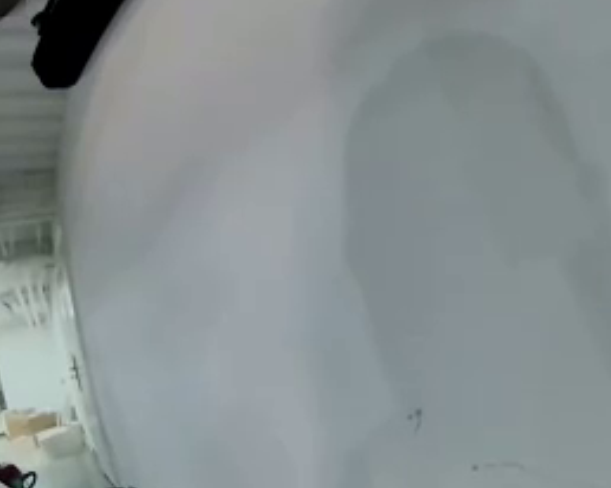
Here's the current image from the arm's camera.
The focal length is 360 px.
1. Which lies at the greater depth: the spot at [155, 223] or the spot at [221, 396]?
The spot at [155, 223].
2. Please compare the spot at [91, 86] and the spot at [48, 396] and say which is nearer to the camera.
The spot at [91, 86].
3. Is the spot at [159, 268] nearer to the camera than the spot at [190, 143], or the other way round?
The spot at [190, 143].
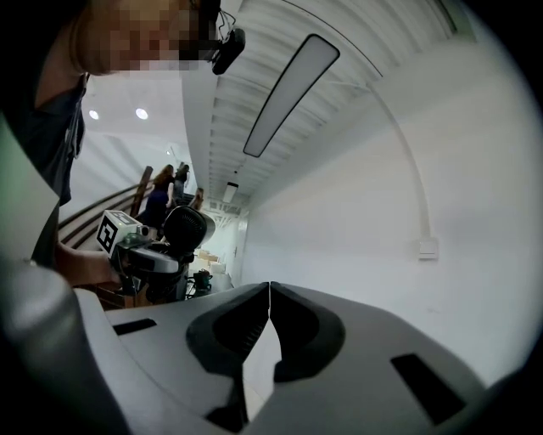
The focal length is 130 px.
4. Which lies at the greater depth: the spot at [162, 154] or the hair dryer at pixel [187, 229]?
The spot at [162, 154].
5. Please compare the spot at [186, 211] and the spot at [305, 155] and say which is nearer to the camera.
The spot at [186, 211].
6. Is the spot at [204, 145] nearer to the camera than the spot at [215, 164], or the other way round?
The spot at [204, 145].
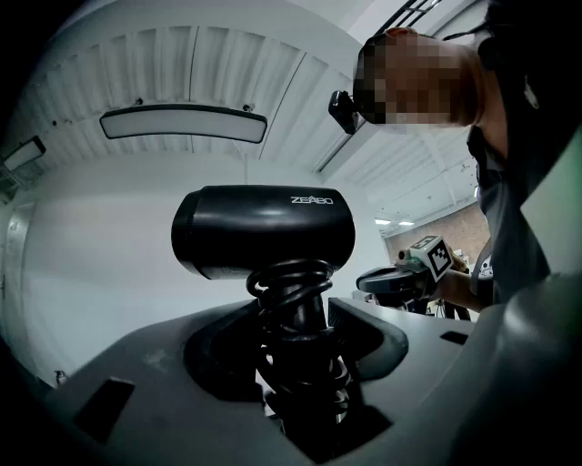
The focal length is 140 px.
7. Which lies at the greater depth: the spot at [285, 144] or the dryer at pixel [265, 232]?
The spot at [285, 144].
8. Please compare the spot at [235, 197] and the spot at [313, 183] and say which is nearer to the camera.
The spot at [235, 197].
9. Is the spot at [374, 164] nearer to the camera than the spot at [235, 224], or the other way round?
The spot at [235, 224].
